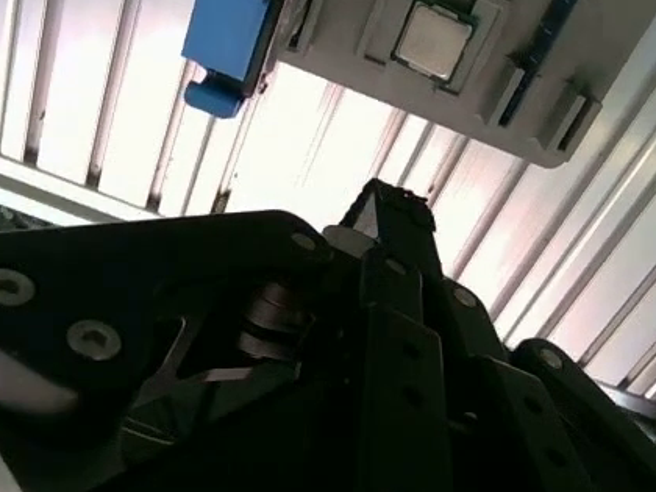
Give the 3D distance separating the spot at pixel (181,30) and the spot at pixel (180,458). Use cm. The vector from the spot at pixel (181,30) to the spot at pixel (180,458) has a length of 32.1 cm.
How much is the distance from the spot at pixel (146,369) to the spot at pixel (236,38)? Use cm. Taking depth into account, the spot at pixel (146,369) and the spot at pixel (236,38) are 13.8 cm apart.
what's the gap in depth from the spot at pixel (180,458) to the spot at pixel (130,85)
Use cm. Compared with the spot at pixel (180,458), the spot at pixel (130,85) is farther from the lens by 29.9 cm.
